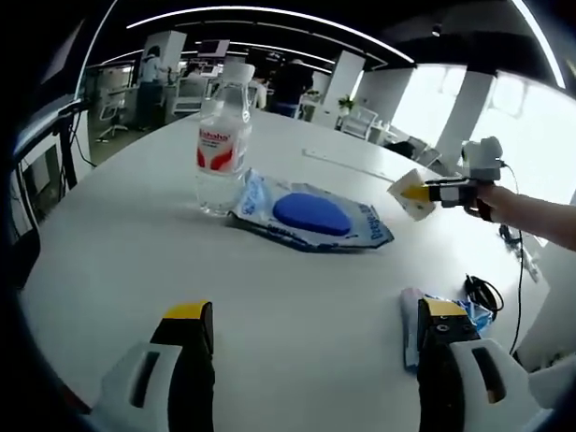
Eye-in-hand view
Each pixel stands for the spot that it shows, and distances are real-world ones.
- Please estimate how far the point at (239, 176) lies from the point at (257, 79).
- ~2513 mm.
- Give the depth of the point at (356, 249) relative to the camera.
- ~250 mm.
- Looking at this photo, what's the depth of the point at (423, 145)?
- ~2122 mm.
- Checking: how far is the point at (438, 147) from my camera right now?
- ~2346 mm.
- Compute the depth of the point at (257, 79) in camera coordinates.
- ~2060 mm.
